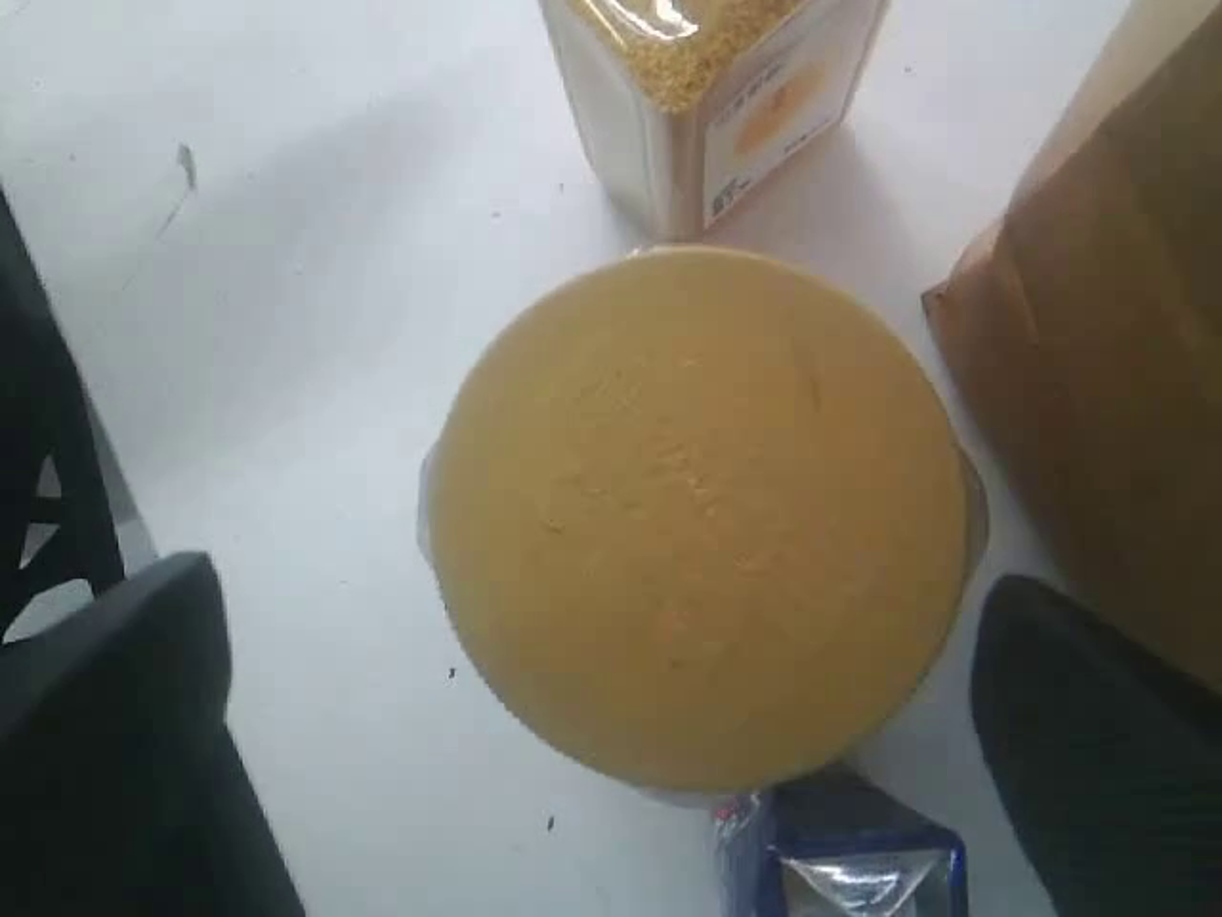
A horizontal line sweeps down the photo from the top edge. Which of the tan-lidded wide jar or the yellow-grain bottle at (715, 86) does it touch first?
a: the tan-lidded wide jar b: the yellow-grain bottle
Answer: b
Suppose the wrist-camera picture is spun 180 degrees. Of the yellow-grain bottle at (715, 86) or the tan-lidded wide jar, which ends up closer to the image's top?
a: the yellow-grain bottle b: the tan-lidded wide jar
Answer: b
